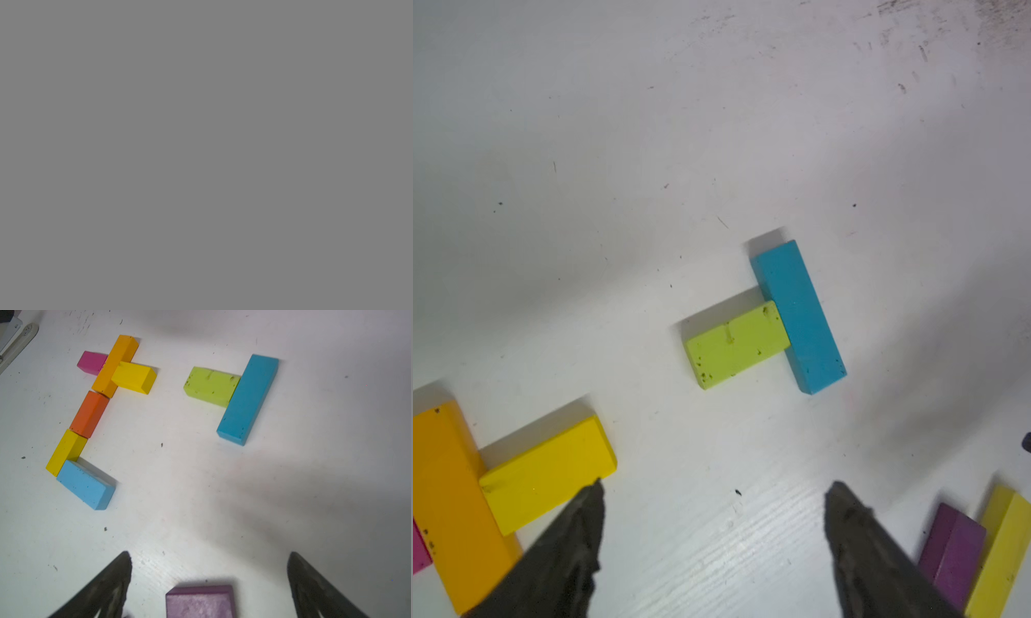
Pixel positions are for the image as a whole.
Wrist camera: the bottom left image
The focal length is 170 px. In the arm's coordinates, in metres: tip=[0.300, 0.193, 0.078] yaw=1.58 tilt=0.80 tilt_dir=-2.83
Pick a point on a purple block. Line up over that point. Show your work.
Purple block: pixel (199, 602)
Spot straight below the gripper: (228, 544)
Error right in the picture ≈ -0.023 m
Error up in the picture ≈ -0.042 m
Picture right, in the arm's axes = (cos(yaw), sin(yaw)) = (cos(1.58), sin(1.58)) = (-0.009, 1.000)
Picture up, in the arm's axes = (-sin(yaw), cos(yaw)) = (-1.000, -0.009)
Move = error right · picture right + error up · picture up = -0.023 · (-0.009, 1.000) + (-0.042) · (-1.000, -0.009) = (0.042, -0.023) m
New position = tip + move = (0.300, 0.193) + (0.042, -0.023) = (0.342, 0.170) m
Length of the move = √(0.042² + (-0.023)²) = 0.048 m
Lined up to begin with (within 0.02 m)? 0.048 ≥ 0.02, so no
